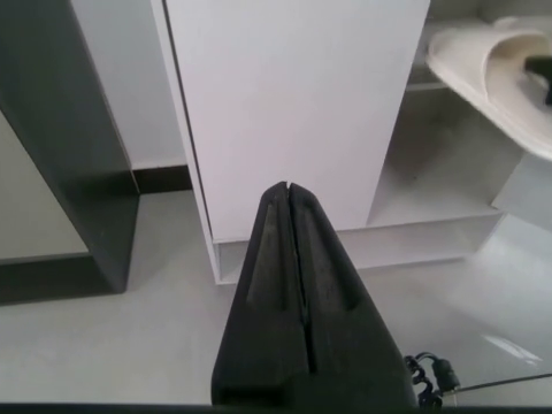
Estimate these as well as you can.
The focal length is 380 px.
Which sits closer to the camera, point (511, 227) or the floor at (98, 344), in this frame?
The floor at (98, 344)
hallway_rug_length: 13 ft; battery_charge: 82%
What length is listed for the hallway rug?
The hallway rug is listed as 13 ft long.
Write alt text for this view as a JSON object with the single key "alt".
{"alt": "Black gripper jaws in front of a white cabinet on a pale floor, with a cream curved object at the upper right"}
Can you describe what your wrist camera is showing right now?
A white cabinet with a flat door panel and an open shelf section stands on a pale, slightly glossy floor, with a dark-framed piece of furniture to the left. My black gripper jaws point up from the bottom centre of the view, pressed together. A cream-coloured curved item is partly visible at the upper right, and a dark cable lies at the lower right.
